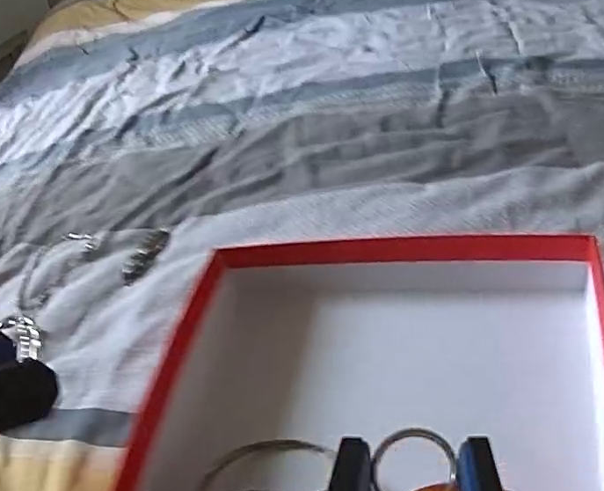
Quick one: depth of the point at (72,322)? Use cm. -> 37.0 centimeters
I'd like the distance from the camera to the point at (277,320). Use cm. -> 30.2 centimeters
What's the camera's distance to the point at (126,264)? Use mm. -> 409 millimeters
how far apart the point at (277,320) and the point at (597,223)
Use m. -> 0.199 meters
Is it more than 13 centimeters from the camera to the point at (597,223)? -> yes
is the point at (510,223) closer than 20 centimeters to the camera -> no
